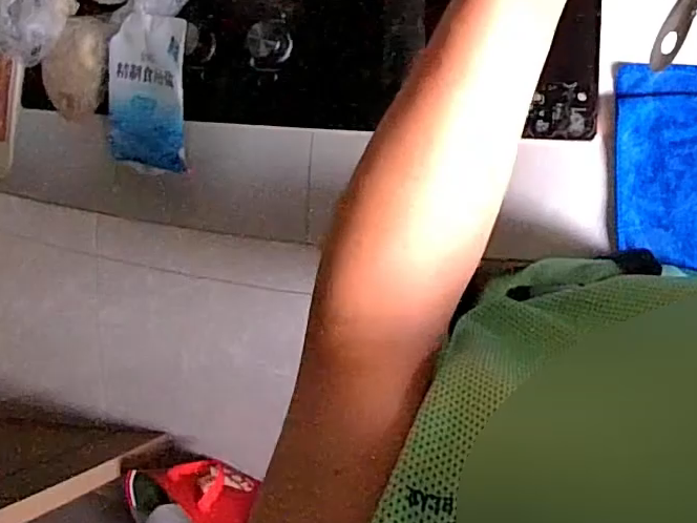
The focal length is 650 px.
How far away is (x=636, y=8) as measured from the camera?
504 millimetres

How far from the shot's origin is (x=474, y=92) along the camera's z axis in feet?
0.935

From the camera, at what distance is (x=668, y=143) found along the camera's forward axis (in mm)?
500

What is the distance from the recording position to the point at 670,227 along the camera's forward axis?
0.509m

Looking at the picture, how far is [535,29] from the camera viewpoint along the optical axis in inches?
11.18

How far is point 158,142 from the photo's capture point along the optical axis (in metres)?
0.657

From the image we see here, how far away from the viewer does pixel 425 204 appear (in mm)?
298

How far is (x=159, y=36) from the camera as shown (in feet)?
2.032

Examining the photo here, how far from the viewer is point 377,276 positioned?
0.981 feet

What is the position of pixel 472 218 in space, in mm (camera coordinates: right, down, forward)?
(62, -22, 319)
